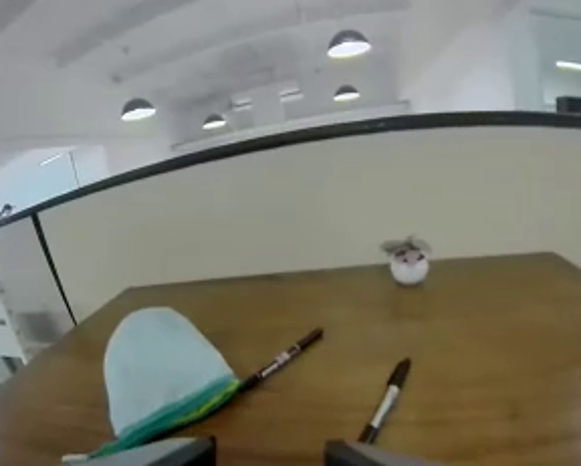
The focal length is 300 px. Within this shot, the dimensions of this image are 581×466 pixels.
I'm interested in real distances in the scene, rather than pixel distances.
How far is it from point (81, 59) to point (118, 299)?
5000 mm

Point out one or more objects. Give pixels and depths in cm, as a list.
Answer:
- pouch [158,368]: 29.8 cm

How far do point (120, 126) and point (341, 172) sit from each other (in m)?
5.425

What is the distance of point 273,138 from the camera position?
2.001ft

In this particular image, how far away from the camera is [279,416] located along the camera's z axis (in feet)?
0.835

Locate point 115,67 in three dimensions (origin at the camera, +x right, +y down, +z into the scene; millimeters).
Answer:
(-2719, -2772, 4299)

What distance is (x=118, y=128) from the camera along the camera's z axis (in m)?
4.721

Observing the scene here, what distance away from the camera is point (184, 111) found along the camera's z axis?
558.8 cm

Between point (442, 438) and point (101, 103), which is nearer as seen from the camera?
point (442, 438)

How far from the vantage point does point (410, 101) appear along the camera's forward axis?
4.913m

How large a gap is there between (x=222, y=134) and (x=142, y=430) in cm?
646.2

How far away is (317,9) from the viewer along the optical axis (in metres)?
4.273

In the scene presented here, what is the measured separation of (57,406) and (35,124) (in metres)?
4.898

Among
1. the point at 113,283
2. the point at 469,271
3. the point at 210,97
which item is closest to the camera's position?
the point at 469,271

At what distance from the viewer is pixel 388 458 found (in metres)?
0.076

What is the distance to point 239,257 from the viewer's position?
0.647 metres

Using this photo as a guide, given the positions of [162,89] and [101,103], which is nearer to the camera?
[101,103]

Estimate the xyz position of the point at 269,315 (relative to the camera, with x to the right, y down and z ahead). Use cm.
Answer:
(-3.2, 12.9, 45.9)
